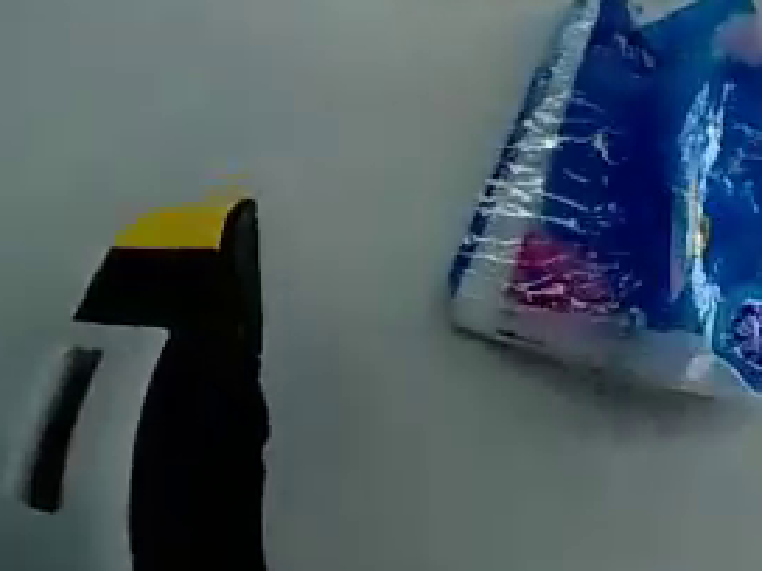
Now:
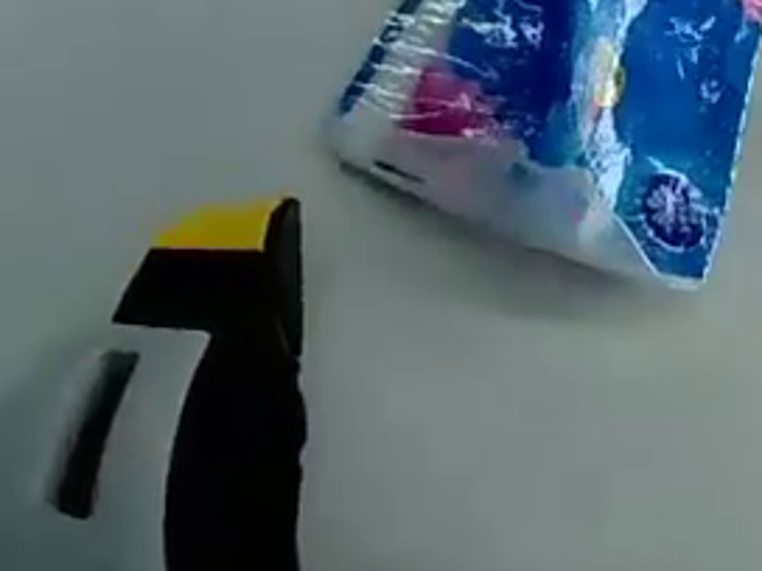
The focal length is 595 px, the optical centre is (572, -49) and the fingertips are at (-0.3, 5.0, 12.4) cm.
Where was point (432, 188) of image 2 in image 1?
[551, 348]
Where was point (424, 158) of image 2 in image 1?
[540, 320]
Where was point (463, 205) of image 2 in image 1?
[579, 358]
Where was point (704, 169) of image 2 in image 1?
out of view
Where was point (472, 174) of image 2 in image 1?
[585, 331]
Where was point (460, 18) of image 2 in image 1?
[551, 180]
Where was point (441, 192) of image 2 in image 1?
[559, 349]
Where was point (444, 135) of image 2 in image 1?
[555, 297]
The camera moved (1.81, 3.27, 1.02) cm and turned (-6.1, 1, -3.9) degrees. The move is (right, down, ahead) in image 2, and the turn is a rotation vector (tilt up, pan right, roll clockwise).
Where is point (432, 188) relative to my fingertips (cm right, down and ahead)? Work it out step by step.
Match in image 1: (551, 348)
Lens distortion: large, but it has little effect on this depth
Without the rotation = (551, 348) rotated by (6.1, -1, 3.9) degrees = (519, 260)
Parallax in x = 519 - 432 = 87 px
Pixels from centre = 519 - 572 = -53 px
Depth = (focal length * move right - pixels from centre * move ahead) / parallax = (595 * 1.81 - (-53) * 1.02) / 87 = (1076.95 - (-54.06)) / 87 = 1131.01 / 87 = 13.0 cm
Right of the camera: about -3.3 cm
Down from the camera: about 5.6 cm
From the fingertips = (right, down, depth) - fingertips = (-3.3, 5.6, 13.0) - (-0.3, 5.0, 12.4) = (-3.0, 0.6, 0.6) cm
Between the fingers? maybe
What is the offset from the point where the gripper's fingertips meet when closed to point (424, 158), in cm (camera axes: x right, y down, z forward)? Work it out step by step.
Match in image 1: (540, 320)
Lens distortion: large, but it has little effect on this depth
Without the rotation = (540, 320) rotated by (6.1, -1, 3.9) degrees = (510, 235)
Parallax in x = 510 - 424 = 86 px
Pixels from centre = 510 - 572 = -62 px
Depth = (focal length * move right - pixels from centre * move ahead) / parallax = (595 * 1.81 - (-62) * 1.02) / 86 = (1076.95 - (-63.24)) / 86 = 1140.19 / 86 = 13.3 cm
Right of the camera: about -3.6 cm
Down from the camera: about 4.9 cm
From the fingertips = (right, down, depth) - fingertips = (-3.6, 4.9, 13.3) - (-0.3, 5.0, 12.4) = (-3.3, -0.1, 0.9) cm
Between the fingers? maybe
